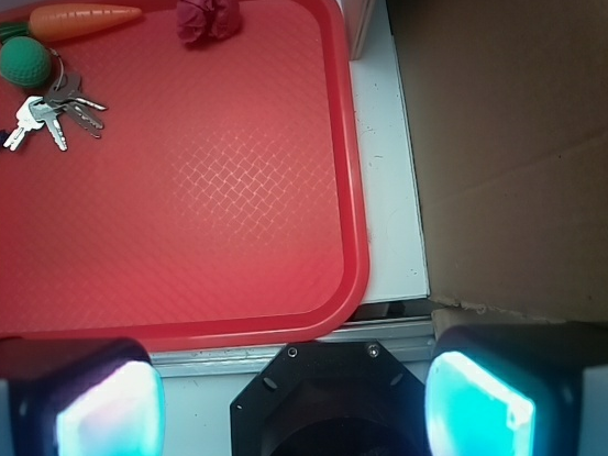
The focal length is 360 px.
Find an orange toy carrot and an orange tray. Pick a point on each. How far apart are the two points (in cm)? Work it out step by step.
Orange toy carrot: pixel (79, 19), depth: about 29.0 cm
Orange tray: pixel (224, 181), depth: about 29.2 cm
Difference in the image plane: about 18.8 cm
Depth difference = 29.2 - 29.0 = 0.2 cm
Total distance = sqrt(difference in the image plane^2 + depth difference^2) = sqrt(18.8^2 + 0.2^2) = 18.8 cm
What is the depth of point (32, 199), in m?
0.290
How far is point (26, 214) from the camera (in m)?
0.289
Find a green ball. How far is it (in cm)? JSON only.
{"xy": [24, 62], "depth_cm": 28.2}
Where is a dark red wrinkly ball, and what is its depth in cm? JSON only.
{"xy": [206, 7], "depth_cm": 27.4}
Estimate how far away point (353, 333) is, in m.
0.279
